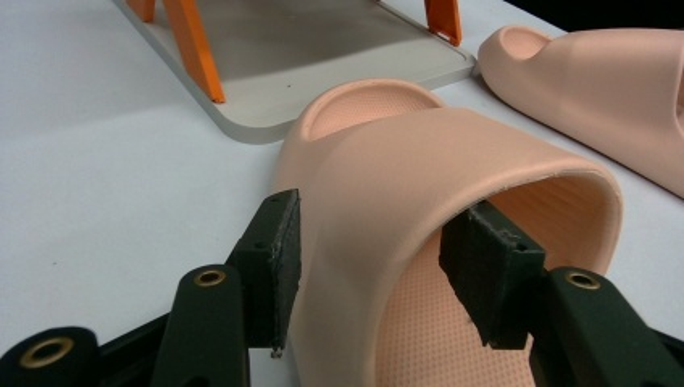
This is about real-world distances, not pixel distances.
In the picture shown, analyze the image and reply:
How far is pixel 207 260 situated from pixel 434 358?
96 mm

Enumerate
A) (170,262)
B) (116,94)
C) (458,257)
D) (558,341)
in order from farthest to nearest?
1. (116,94)
2. (170,262)
3. (458,257)
4. (558,341)

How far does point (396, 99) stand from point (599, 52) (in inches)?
6.22

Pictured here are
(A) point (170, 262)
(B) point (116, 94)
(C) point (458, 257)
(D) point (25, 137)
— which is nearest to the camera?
(C) point (458, 257)

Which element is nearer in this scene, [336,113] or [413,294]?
[413,294]

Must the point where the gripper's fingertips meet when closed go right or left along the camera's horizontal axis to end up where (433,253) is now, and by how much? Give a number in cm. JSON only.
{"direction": "right", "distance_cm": 2.6}

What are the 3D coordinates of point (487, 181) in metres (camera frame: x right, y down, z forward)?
(0.033, -0.003, 0.078)

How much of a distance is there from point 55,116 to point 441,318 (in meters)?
0.215

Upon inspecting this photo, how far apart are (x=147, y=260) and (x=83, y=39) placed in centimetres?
19.5

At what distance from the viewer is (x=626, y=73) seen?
9.17 inches

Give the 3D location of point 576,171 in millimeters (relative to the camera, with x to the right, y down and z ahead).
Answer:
(57, -5, 85)

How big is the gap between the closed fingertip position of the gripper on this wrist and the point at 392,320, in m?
0.036

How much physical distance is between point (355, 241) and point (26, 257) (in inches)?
5.21

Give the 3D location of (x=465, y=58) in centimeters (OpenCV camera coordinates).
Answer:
(11.2, -12.2, 31.5)

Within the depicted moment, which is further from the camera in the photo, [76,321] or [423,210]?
[76,321]

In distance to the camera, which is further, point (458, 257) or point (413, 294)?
point (413, 294)

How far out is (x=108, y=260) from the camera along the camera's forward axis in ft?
0.452

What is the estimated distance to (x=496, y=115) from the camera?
275mm

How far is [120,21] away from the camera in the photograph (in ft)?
0.870

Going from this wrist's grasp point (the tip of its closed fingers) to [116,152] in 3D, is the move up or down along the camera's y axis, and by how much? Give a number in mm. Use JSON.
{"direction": "up", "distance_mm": 29}

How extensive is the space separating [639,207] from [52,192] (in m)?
0.333

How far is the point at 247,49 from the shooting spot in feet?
0.836

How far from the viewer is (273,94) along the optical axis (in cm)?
22.3

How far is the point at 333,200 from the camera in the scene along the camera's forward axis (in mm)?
101

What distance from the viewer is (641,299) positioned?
175 mm

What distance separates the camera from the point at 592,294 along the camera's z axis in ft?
0.199

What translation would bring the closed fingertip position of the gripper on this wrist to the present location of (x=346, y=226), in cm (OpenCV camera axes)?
(-0.8, 0.1, -2.1)
